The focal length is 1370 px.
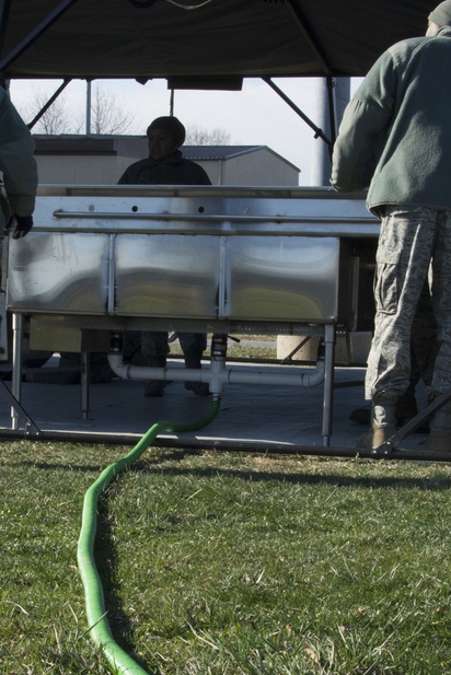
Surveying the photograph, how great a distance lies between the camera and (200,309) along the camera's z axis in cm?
772

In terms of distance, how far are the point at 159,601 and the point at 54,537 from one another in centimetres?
92

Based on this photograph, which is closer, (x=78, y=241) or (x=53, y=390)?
(x=78, y=241)

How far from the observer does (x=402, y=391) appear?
23.4 ft

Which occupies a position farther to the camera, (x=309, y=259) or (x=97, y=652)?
(x=309, y=259)

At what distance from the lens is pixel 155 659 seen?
335 centimetres

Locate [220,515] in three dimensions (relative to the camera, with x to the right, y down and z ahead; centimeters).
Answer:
(-2, 68, 516)

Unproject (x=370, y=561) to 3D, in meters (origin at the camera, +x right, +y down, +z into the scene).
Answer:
(0.47, 0.72, 4.39)

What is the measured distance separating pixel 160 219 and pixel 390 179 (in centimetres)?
145

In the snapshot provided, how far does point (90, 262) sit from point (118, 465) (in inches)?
82.1

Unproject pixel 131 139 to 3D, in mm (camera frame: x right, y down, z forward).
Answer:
(-2107, -4436, 31065)

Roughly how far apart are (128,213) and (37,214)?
0.55 meters

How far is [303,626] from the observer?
11.8 ft

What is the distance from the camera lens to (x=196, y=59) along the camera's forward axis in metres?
12.2

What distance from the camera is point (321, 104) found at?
41.2 ft

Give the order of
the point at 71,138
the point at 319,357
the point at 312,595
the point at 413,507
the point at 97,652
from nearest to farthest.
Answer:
the point at 97,652 → the point at 312,595 → the point at 413,507 → the point at 319,357 → the point at 71,138

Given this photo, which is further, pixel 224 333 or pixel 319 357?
pixel 319 357

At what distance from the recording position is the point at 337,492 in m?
5.83

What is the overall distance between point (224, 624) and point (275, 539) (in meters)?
1.10

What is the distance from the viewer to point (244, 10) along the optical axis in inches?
435

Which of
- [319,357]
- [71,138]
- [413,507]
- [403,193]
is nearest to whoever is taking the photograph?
[413,507]

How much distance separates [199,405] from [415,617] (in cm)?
587

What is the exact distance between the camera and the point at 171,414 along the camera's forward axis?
29.2 feet
